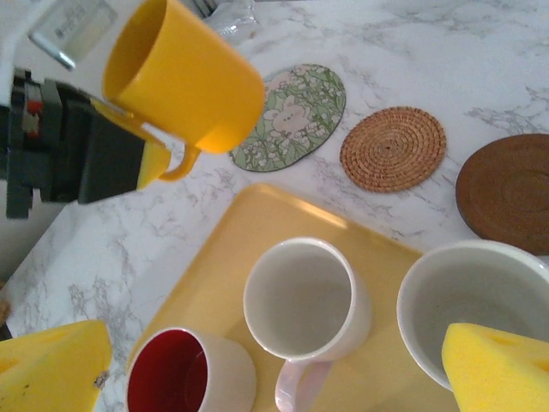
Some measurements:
Of the two ends of the x-interval covering the pale cup and the white mug, which, left or right, is set by the white mug?
A: left
B: right
Answer: A
If a person described the pale cup as being to the left of the white mug here, did they make an error?
A: no
B: yes
Answer: B
